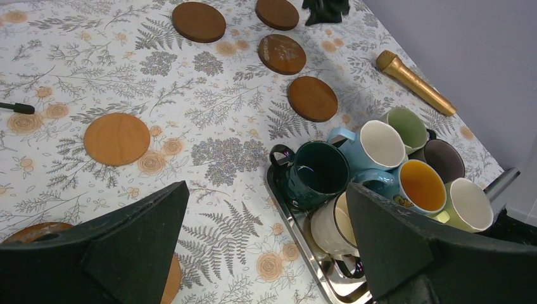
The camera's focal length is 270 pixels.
Direction to move the gripper sideways, toward the tray at (344, 289): right.
The sideways direction that takes the gripper away from the glossy brown coaster at (312, 97) is left.
As viewed by the camera, the dark green cup sits, relative to the gripper fingers, on the right.
